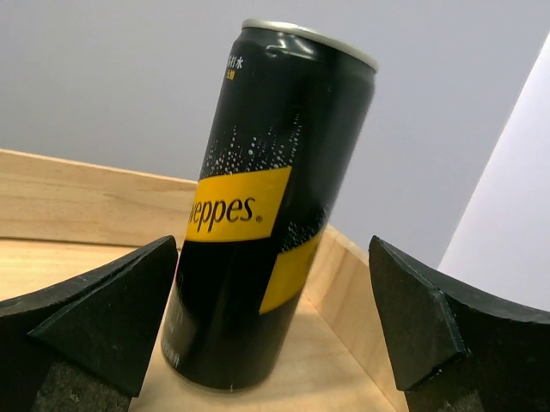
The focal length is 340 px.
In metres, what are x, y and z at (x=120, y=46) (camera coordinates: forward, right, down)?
(0.298, -0.144, -0.141)

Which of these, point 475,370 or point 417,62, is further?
point 417,62

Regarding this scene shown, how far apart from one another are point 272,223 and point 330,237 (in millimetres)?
126

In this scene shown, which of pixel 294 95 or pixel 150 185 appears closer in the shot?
pixel 294 95

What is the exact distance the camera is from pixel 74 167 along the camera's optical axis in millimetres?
212

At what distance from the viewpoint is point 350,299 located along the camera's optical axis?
0.693 feet

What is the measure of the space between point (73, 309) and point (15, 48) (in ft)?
0.989

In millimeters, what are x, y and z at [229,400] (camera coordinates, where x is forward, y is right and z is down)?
(141, -22, 82)

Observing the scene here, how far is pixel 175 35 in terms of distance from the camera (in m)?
0.312

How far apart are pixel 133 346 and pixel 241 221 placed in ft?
0.176

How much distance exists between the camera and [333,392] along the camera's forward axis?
16.3 cm

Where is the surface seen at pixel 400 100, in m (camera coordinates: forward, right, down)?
(0.430, 0.152, -0.132)

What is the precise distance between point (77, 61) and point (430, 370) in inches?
13.48

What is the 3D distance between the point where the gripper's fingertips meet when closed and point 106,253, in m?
0.128

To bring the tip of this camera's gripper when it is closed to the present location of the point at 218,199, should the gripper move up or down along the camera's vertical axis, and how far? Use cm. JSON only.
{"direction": "up", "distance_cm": 2.0}

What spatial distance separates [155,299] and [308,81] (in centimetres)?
9.6

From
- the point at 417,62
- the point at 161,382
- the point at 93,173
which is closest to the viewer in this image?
the point at 161,382

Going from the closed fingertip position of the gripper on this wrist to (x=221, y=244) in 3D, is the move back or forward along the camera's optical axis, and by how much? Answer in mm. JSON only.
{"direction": "back", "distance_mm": 25}

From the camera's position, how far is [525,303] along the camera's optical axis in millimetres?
454

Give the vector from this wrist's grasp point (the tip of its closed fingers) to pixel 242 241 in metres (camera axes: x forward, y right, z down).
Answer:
(-0.027, -0.009, -0.005)

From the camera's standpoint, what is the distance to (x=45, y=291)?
88 mm

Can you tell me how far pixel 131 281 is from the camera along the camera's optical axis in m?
0.108

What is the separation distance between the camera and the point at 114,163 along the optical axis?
331 mm

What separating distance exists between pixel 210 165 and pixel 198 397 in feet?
0.311

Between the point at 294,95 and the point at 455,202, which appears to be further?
the point at 455,202

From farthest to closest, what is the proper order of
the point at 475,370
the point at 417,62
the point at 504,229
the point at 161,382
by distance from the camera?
1. the point at 504,229
2. the point at 417,62
3. the point at 161,382
4. the point at 475,370

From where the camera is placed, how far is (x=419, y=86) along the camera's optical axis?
435 mm
